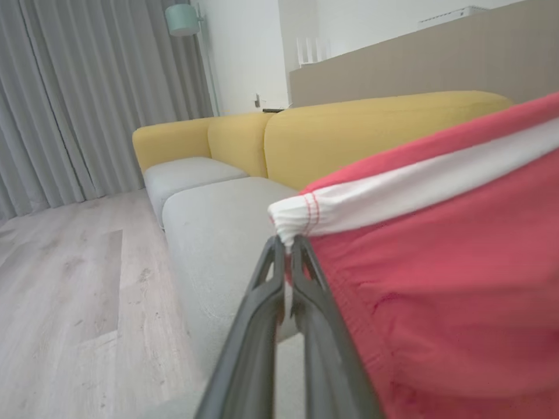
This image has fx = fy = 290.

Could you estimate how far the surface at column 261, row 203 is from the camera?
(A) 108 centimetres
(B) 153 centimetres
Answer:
A
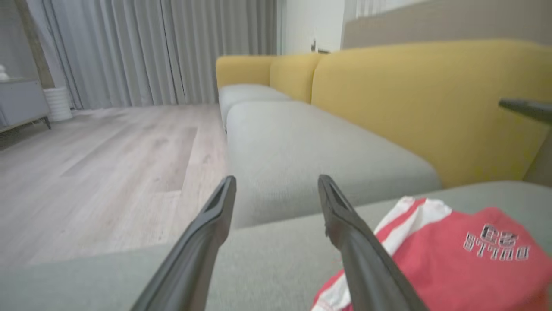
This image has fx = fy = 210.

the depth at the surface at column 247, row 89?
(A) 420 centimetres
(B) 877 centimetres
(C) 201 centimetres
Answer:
C
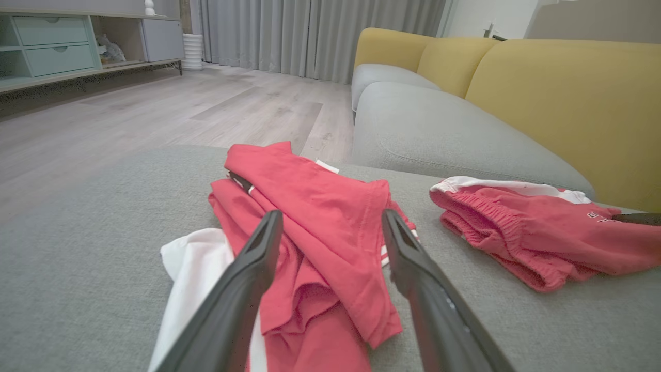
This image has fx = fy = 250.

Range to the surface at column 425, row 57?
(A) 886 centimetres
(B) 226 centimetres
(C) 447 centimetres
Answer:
B
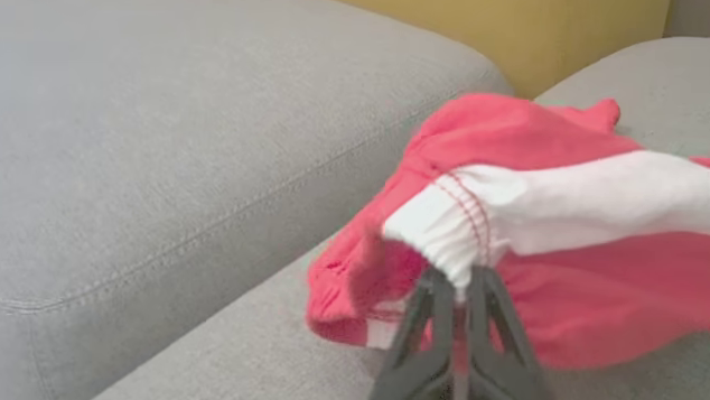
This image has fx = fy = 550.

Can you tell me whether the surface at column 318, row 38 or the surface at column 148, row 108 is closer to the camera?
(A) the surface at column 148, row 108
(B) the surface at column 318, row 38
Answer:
A
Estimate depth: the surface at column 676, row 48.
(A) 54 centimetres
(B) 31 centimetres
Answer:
A
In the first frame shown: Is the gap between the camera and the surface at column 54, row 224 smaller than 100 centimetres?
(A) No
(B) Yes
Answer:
A
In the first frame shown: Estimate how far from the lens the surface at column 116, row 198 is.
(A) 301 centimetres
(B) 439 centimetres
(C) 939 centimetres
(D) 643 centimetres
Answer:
A
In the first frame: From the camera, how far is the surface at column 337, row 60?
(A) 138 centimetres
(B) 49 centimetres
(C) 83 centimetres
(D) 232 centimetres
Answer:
A
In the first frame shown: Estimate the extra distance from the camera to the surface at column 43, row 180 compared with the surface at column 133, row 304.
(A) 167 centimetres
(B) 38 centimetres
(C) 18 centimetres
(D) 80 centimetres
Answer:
A
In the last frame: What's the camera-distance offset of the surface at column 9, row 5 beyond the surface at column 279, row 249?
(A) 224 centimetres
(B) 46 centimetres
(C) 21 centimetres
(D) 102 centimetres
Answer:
B
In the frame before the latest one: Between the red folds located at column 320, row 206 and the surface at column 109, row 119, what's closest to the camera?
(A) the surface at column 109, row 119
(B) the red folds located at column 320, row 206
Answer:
B
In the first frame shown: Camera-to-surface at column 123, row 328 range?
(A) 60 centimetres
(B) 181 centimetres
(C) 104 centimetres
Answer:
C
